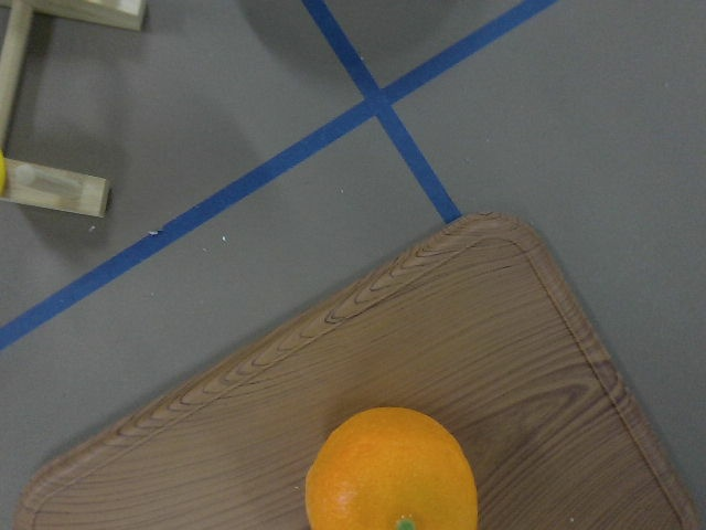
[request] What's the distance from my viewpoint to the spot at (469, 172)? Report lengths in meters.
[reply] Around 0.277 meters.
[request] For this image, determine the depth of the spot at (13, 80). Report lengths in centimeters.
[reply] Around 26.0 centimeters.
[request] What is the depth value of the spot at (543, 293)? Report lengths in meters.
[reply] Around 0.263 meters.
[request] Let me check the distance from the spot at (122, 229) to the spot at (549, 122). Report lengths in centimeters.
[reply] Around 23.6 centimeters.
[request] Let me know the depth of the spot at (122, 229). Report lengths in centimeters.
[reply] Around 26.7 centimeters.
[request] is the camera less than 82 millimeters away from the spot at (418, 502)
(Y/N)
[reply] N.
